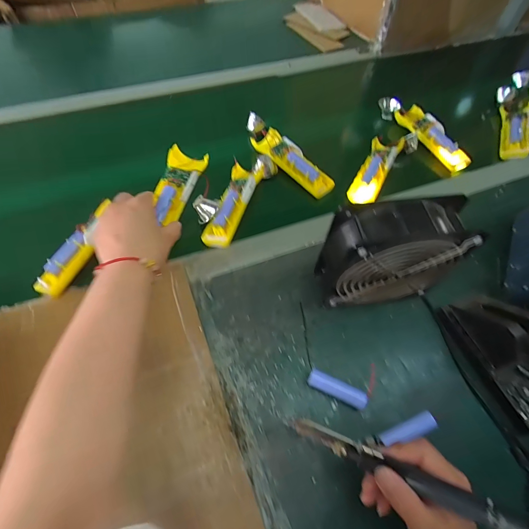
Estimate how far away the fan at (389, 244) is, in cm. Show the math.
Edges: (317, 259), (483, 240)
Actual span ~ 20.8 cm
Span in pixels = sqrt((483 - 317)**2 + (259 - 240)**2) = 167 px
Focal length ~ 320 px
Depth = focal length * actual span / span in pixels = 320 * 20.8 / 167 = 39.9 cm
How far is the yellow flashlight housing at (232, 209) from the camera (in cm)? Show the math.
Edges: (255, 164), (212, 248)
Actual span ~ 14.8 cm
Span in pixels = sqrt((255 - 212)**2 + (248 - 164)**2) = 94 px
Depth = focal length * actual span / span in pixels = 320 * 14.8 / 94 = 50.4 cm
